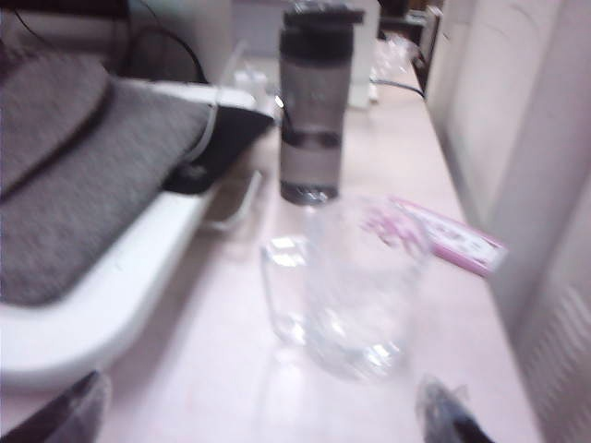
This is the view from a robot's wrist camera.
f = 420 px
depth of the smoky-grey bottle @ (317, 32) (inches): 14.4
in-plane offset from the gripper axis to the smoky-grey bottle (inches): 0.7 right, then 1.8 up
